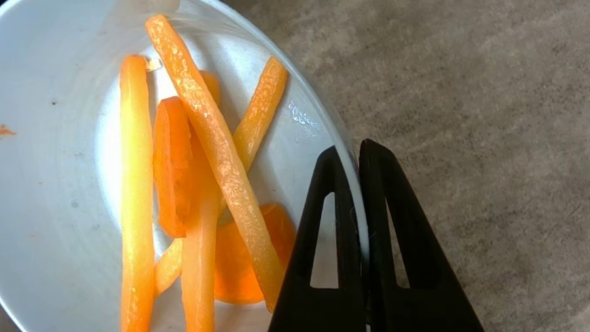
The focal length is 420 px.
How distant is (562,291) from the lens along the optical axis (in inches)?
26.22

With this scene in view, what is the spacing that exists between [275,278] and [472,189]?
0.64m

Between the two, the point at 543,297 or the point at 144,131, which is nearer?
the point at 144,131

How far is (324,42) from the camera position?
2.373 ft

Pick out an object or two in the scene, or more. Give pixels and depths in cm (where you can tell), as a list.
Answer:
- beige carpet [522,99]: 65.1 cm
- small round white dish [31,132]

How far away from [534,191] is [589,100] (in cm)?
16.2

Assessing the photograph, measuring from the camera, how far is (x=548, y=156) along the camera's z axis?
2.132 ft

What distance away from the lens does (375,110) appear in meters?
0.71

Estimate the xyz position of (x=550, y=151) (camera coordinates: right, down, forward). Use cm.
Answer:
(40.9, -2.4, 64.8)

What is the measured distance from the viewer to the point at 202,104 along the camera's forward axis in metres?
0.12

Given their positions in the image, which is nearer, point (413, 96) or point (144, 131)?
point (144, 131)

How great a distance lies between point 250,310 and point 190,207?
50 millimetres

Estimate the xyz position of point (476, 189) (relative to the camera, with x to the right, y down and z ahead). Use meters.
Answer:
(0.302, 0.040, 0.683)

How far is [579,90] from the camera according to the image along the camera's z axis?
0.63 metres

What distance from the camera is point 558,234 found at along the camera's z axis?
2.159 ft

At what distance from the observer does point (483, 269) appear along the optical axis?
69.5 cm

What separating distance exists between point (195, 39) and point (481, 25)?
63.8cm
